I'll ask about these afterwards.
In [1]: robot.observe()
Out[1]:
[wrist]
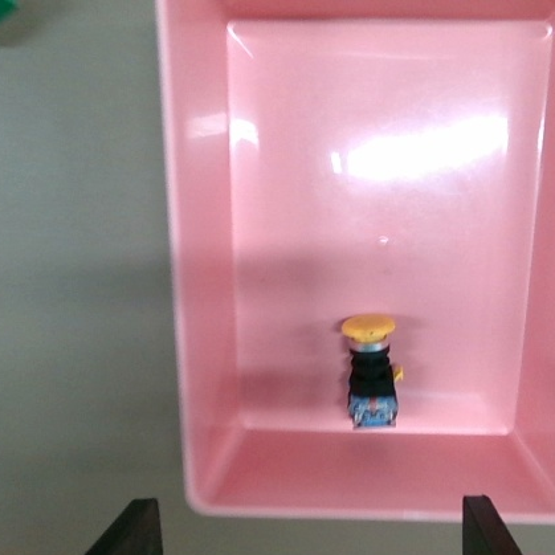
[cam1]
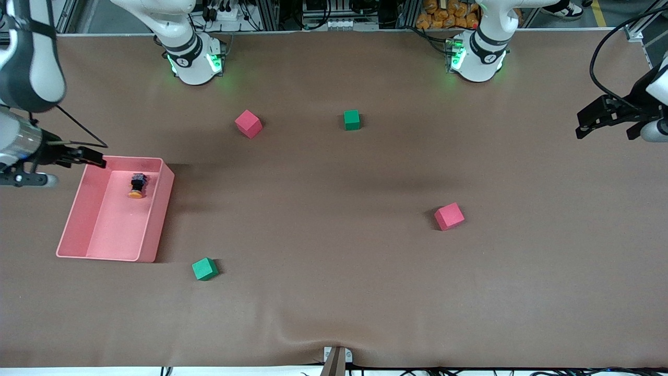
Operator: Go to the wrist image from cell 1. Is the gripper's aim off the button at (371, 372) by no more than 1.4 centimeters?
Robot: No.
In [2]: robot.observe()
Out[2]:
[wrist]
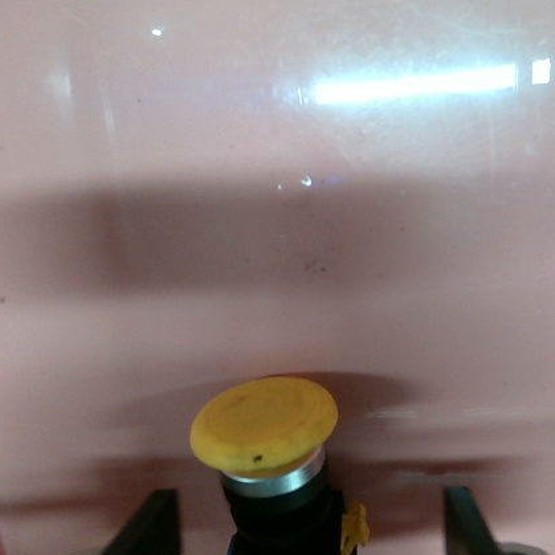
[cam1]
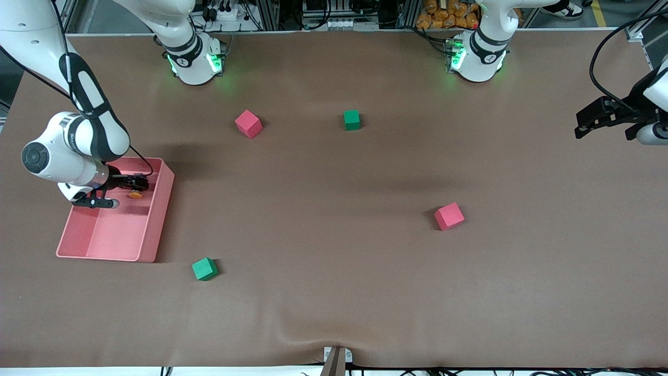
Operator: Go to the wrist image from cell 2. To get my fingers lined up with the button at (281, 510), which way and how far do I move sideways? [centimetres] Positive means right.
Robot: -0.6
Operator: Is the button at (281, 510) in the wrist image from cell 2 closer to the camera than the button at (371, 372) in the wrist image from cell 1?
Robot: Yes.
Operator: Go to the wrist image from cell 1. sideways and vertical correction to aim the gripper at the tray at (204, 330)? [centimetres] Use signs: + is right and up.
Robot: [-7.8, +3.4]
